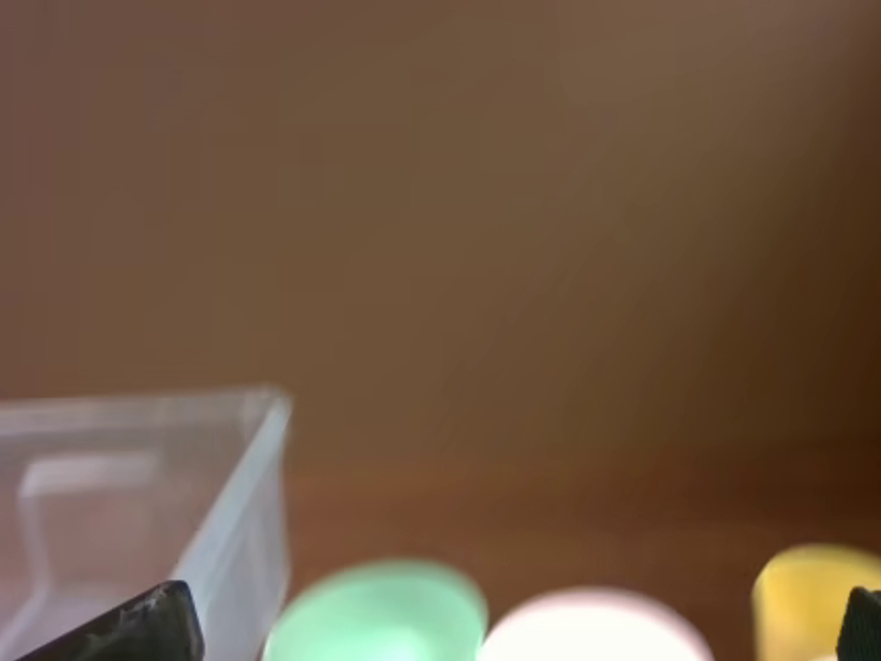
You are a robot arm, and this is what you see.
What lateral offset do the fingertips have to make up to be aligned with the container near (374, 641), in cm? 10.3 centimetres to the left
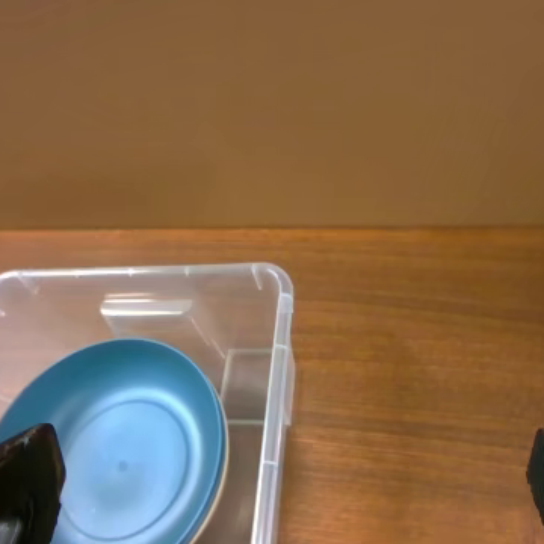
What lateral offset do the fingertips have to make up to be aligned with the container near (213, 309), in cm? 8.6 centimetres to the left
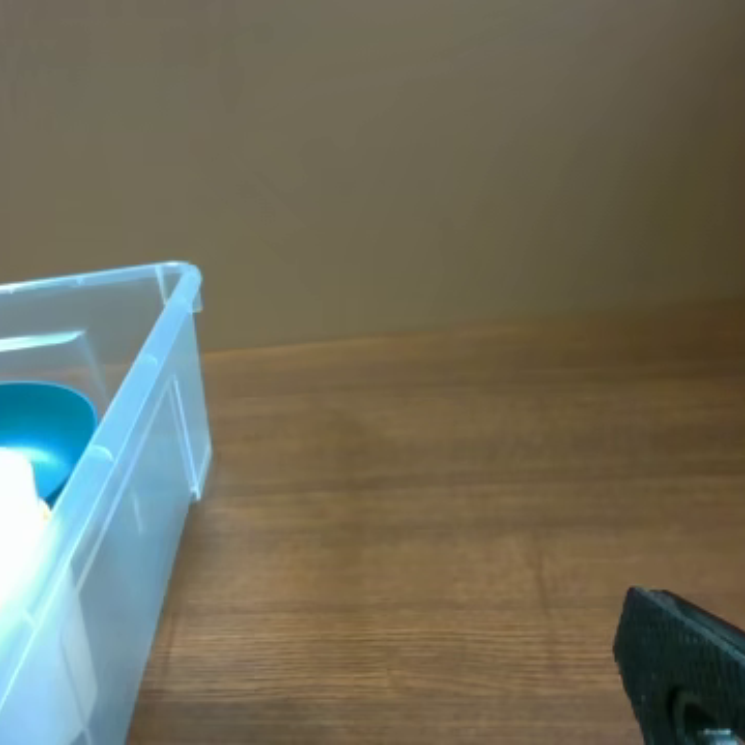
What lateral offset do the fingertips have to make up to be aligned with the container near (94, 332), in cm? 15.8 centimetres to the left
